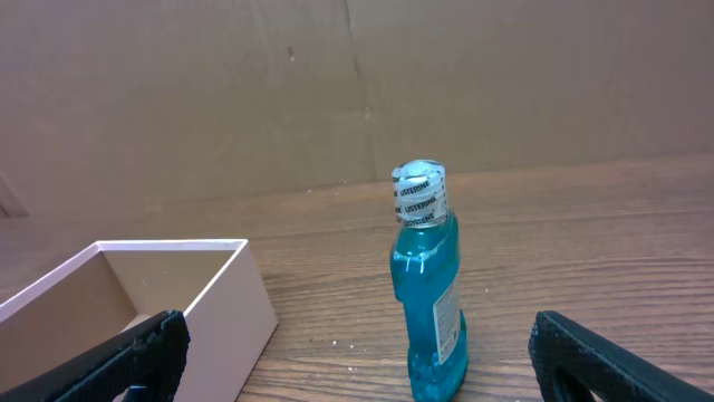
Query: How much left-right adjustment before the fingers are lined up with the teal mouthwash bottle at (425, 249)?
Result: right: 4.0cm
Query: Project the fingertip-to-teal mouthwash bottle vector onto the approach axis: how long is it?
Result: 10.5cm
